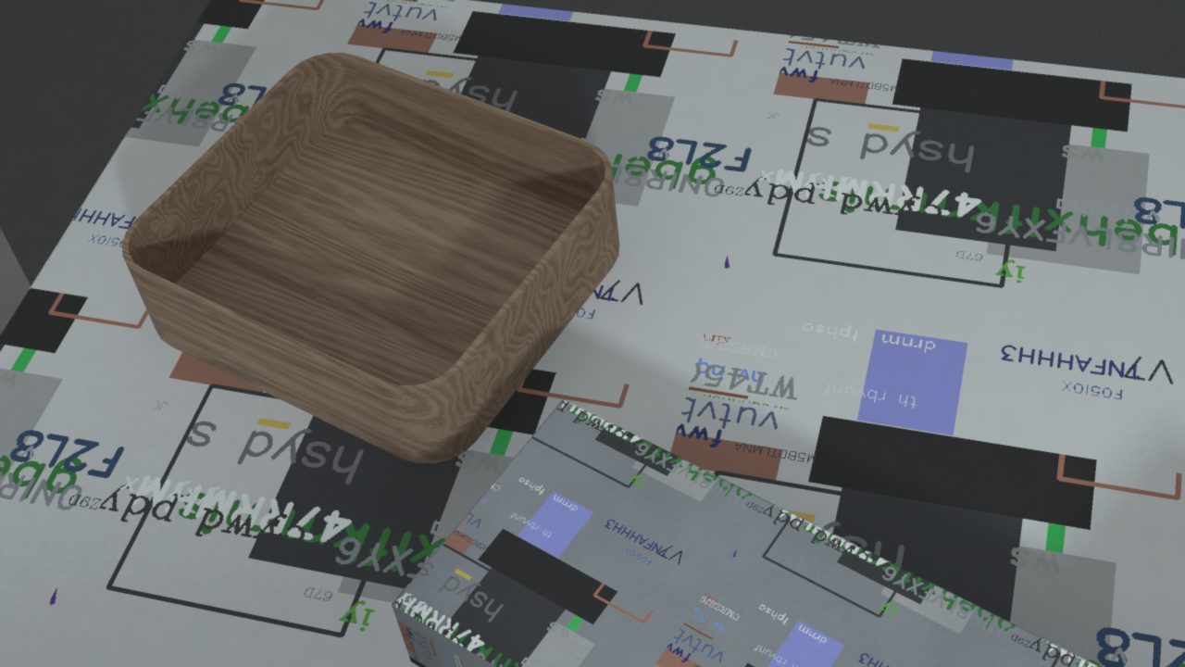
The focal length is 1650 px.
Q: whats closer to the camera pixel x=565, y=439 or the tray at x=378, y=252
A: Pixel x=565, y=439
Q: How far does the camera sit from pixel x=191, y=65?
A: Roughly 64.5 centimetres
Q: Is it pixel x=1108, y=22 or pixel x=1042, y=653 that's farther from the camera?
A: Pixel x=1108, y=22
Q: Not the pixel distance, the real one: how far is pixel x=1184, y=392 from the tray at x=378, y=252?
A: Roughly 26.7 centimetres
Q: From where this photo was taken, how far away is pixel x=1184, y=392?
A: Roughly 50.7 centimetres
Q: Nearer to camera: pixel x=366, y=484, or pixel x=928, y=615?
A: Pixel x=928, y=615
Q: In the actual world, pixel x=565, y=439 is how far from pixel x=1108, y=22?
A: Roughly 143.1 centimetres
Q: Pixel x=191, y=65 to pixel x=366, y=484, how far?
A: Roughly 22.0 centimetres
